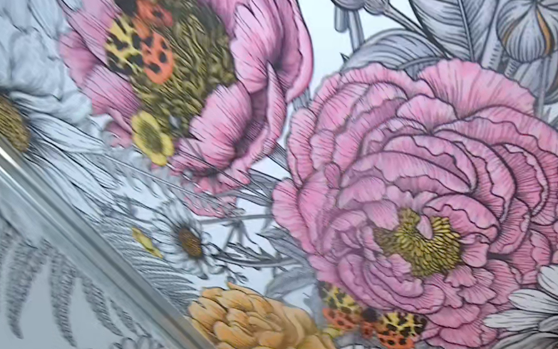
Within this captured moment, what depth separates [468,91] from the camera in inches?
13.54

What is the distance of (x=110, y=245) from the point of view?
71.1 centimetres

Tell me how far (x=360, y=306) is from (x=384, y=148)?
225 millimetres

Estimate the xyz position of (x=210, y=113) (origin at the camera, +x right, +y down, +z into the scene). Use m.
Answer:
(-0.068, -0.057, 0.492)

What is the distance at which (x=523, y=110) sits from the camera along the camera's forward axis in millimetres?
327

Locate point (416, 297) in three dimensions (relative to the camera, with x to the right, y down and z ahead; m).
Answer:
(0.169, 0.141, 0.482)

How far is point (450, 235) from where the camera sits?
1.370 ft

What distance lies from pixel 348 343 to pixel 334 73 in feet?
1.20

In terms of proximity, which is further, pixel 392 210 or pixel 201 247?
pixel 201 247

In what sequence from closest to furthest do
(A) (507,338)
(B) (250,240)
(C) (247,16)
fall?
1. (C) (247,16)
2. (A) (507,338)
3. (B) (250,240)

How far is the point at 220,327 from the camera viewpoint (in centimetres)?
70.4

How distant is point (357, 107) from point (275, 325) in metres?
0.37

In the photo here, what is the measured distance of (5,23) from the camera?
56.9cm

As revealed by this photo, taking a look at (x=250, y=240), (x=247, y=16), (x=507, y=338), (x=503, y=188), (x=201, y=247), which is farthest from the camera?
(x=201, y=247)

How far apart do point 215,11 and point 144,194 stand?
277 mm

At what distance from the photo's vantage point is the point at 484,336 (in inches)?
18.11

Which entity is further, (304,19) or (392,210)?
(392,210)

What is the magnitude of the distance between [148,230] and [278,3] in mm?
383

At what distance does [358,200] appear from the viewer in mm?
452

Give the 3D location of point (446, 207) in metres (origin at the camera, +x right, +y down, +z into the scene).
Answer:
(0.171, 0.032, 0.404)

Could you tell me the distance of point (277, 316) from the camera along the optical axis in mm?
624

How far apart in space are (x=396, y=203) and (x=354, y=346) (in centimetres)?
25.4

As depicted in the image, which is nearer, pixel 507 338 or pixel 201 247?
pixel 507 338
